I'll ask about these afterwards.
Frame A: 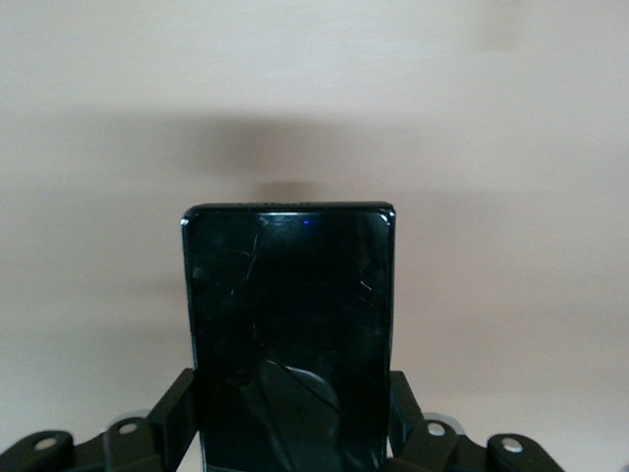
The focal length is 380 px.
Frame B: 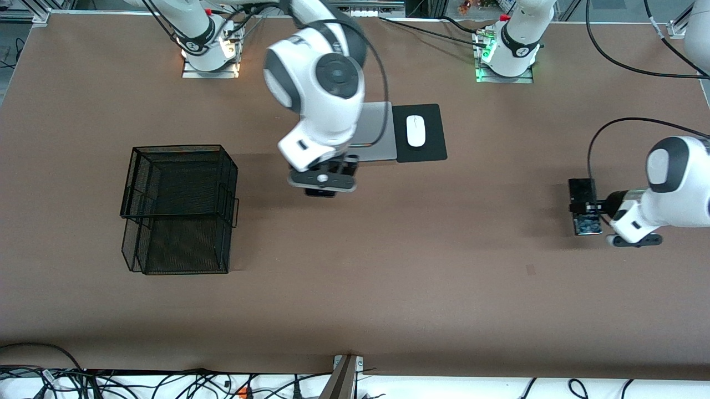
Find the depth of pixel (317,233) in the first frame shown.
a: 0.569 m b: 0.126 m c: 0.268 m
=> b: 0.126 m
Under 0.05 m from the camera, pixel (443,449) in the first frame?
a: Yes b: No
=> b: No
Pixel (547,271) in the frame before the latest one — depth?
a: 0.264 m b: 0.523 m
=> a: 0.264 m
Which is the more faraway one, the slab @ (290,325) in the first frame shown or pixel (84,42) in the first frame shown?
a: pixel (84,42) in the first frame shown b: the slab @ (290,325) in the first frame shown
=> a: pixel (84,42) in the first frame shown
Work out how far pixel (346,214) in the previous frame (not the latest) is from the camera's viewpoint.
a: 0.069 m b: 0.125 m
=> b: 0.125 m
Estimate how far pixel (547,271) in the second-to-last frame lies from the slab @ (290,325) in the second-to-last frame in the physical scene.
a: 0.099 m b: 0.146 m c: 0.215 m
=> c: 0.215 m
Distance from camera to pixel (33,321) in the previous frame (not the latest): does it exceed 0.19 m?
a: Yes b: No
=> a: Yes
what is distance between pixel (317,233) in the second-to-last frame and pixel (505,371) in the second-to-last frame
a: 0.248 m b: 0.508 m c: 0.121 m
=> a: 0.248 m
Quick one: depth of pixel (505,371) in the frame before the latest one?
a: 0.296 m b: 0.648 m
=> a: 0.296 m
